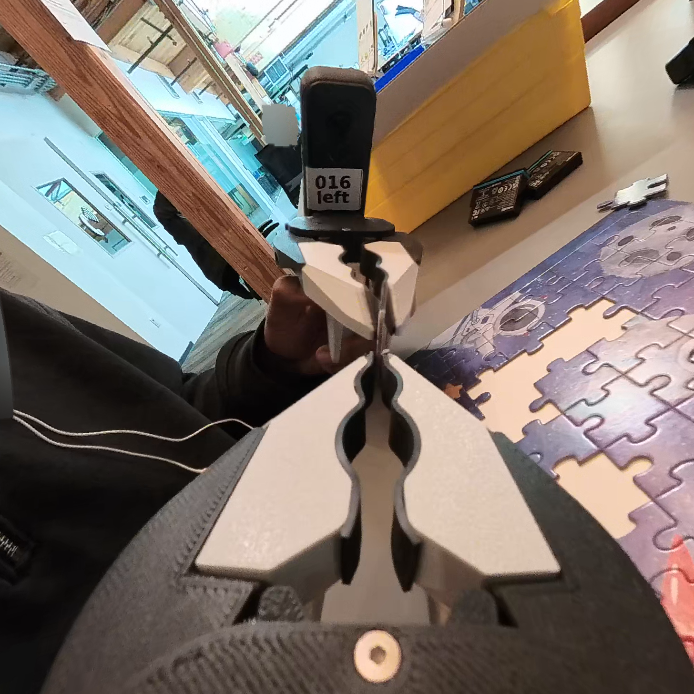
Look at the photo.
Roughly how far is the spot at [15, 518] from the yellow bin at [482, 116] in the actual scene (cm)?
50.1 cm.
Which one is more in the foreground, the yellow bin at [482, 116] or the spot at [546, 219]?
The spot at [546, 219].
In this picture, how far from the camera is the spot at [464, 65] (cm)?
38.6 cm.
